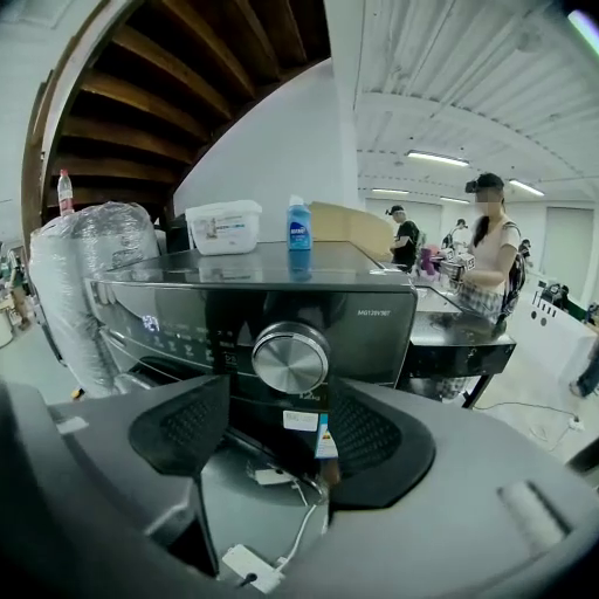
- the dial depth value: 13.3 cm
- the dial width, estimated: 6.2 cm
